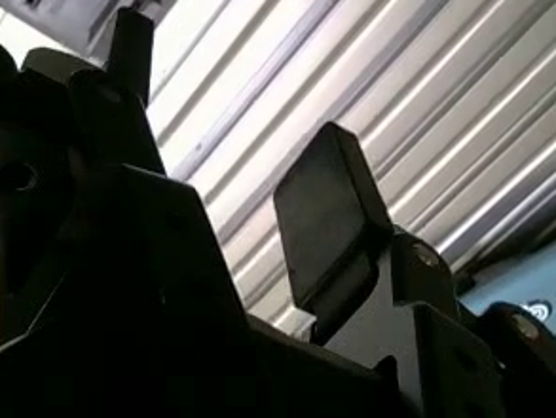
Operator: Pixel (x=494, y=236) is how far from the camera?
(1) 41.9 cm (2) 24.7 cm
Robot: (1) 41.9 cm
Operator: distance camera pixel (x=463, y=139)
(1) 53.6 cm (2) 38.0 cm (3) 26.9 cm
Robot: (2) 38.0 cm
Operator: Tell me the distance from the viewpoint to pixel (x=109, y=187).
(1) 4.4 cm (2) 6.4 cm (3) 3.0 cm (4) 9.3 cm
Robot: (4) 9.3 cm
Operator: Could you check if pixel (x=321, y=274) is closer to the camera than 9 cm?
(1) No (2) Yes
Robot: (1) No
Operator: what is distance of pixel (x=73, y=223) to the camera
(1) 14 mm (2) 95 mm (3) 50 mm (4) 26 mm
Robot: (2) 95 mm
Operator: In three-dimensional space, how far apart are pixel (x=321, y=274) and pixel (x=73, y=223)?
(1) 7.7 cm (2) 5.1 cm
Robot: (2) 5.1 cm
